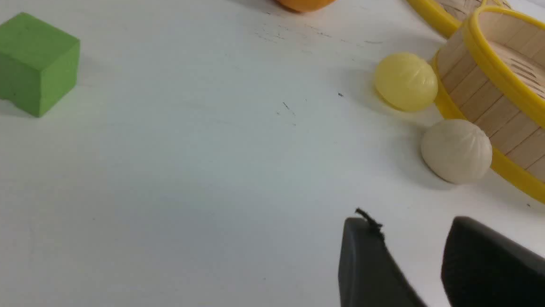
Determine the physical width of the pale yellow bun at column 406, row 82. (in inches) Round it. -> Around 2 in
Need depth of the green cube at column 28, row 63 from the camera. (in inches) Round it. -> Around 8 in
